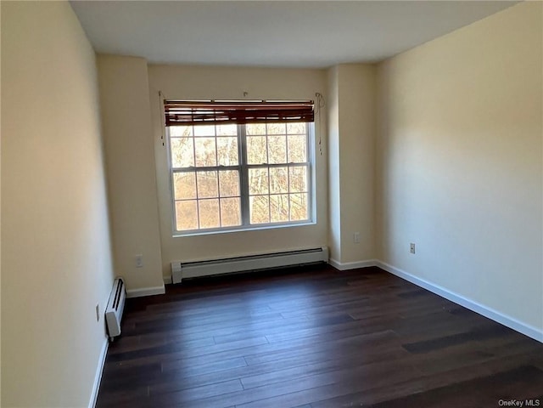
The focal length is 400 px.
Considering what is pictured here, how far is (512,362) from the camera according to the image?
8.19ft

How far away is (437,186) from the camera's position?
362 centimetres

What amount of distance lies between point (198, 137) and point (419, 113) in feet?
7.46

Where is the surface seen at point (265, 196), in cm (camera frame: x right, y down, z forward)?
(-7, -8, 464)

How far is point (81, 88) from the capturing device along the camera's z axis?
8.91 ft

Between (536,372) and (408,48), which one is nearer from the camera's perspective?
(536,372)

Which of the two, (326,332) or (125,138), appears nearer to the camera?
(326,332)

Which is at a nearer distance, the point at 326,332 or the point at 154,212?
the point at 326,332

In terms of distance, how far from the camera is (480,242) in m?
3.20

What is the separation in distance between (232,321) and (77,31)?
2406 millimetres

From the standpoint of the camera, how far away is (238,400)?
7.24 ft

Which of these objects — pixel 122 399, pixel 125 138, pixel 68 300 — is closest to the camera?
pixel 68 300

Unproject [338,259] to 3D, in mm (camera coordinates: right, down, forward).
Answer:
(776, 647, 4641)

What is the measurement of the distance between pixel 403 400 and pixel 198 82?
11.2 feet

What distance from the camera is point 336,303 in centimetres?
357

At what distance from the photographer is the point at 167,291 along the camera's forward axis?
13.3 ft

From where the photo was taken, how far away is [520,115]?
2.77m

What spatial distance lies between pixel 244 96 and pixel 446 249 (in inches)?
100

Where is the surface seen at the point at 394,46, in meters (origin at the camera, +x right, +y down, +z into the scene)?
(1.13, -1.45, 3.66)

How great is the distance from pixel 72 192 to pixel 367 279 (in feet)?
10.1

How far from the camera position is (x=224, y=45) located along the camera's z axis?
3.40 meters

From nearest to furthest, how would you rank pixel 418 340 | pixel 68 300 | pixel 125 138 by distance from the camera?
pixel 68 300 → pixel 418 340 → pixel 125 138

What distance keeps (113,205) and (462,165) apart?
10.3 feet
